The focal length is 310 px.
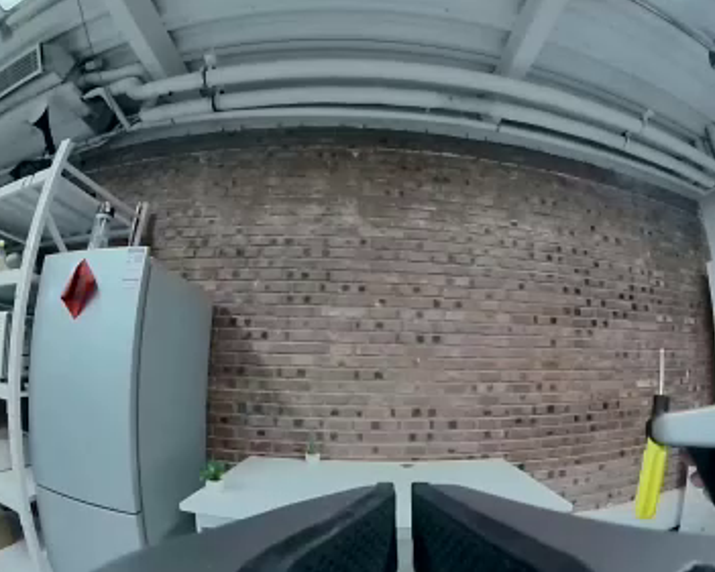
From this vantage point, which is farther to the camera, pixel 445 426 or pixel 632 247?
pixel 632 247

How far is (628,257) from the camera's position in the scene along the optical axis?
149.2 centimetres

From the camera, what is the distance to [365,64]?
1318 millimetres

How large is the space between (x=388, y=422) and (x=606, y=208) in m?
1.85

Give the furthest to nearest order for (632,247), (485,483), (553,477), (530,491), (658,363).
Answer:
(632,247) > (658,363) > (553,477) > (485,483) > (530,491)

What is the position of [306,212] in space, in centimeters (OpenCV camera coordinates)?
(-26.0, -37.5, 158.1)

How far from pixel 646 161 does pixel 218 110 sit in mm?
2605

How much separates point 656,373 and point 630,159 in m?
1.37

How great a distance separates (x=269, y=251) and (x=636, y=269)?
2137mm

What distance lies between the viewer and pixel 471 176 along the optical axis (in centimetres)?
162.8

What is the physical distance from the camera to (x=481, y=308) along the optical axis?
1423 mm

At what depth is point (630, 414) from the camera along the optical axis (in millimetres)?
1235

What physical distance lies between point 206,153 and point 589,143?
225.3 centimetres

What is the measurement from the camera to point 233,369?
1.38 m

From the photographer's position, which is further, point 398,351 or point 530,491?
point 398,351

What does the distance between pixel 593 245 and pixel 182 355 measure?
216.2cm

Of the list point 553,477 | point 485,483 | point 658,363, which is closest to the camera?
point 485,483

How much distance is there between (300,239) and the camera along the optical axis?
154.2 centimetres

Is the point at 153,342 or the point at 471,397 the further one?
the point at 471,397

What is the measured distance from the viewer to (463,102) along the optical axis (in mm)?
1440

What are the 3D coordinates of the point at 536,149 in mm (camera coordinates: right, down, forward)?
(1081, -891, 1690)

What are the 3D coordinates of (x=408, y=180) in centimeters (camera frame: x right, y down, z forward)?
(26.3, -57.3, 162.3)

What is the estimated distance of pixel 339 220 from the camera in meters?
1.56
